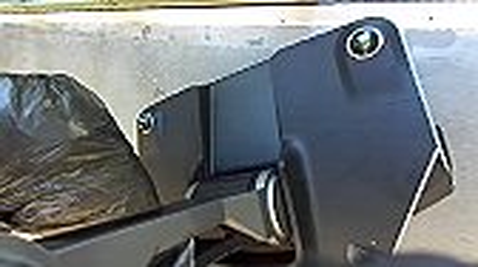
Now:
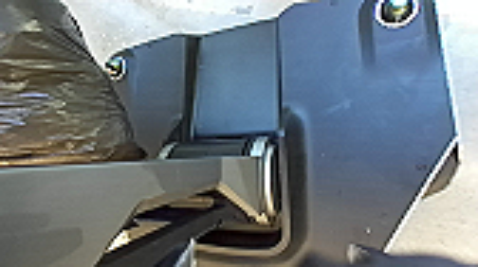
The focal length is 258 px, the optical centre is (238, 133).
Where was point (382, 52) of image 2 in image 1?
[360, 81]
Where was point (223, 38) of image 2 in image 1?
[227, 83]
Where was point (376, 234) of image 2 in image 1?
[382, 243]
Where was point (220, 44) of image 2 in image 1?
[226, 89]
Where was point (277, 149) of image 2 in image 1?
[280, 178]
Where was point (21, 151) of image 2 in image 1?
[85, 215]
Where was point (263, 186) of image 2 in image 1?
[268, 213]
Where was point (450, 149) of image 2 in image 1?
[434, 160]
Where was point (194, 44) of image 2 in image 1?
[205, 92]
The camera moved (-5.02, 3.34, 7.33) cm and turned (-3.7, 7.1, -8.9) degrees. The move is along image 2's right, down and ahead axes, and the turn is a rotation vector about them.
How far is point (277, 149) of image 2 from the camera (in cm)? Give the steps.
Same point in image 1: (280, 178)
Lens distortion: small
Without the rotation = (280, 178) rotated by (3.7, -7.1, 8.9) degrees = (242, 164)
Shift in x = 242 − 277 = -35 px
Pixels from centre = 242 − 238 = 4 px
Depth = (focal length × move right − pixels from centre × move ahead) ÷ shift = (258 × (-5.02) − 4 × 7.33) ÷ (-35) = (-1295.16 − 29.32) ÷ (-35) = -1324.48 ÷ (-35) = 37.8 cm
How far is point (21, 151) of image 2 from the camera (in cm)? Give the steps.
Same point in image 1: (85, 215)
Lens distortion: small
Without the rotation = (85, 215) rotated by (3.7, -7.1, 8.9) degrees = (30, 175)
Shift in y = 175 − 151 = 24 px
Pixels from centre = 175 − 133 = 42 px
Depth = (focal length × move down − pixels from centre × move ahead) ÷ shift = (258 × 3.34 − 42 × 7.33) ÷ 24 = (861.72 − 307.86) ÷ 24 = 553.86 ÷ 24 = 23.1 cm
